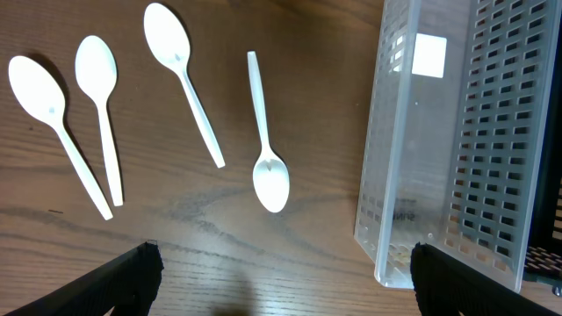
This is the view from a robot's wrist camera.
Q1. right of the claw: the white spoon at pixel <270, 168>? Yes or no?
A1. No

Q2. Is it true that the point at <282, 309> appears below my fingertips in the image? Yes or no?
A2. Yes

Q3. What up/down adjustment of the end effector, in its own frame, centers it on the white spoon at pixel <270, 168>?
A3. 7 centimetres down

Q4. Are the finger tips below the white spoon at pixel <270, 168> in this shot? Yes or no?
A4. Yes

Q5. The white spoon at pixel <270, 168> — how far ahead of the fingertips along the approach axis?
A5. 19 centimetres

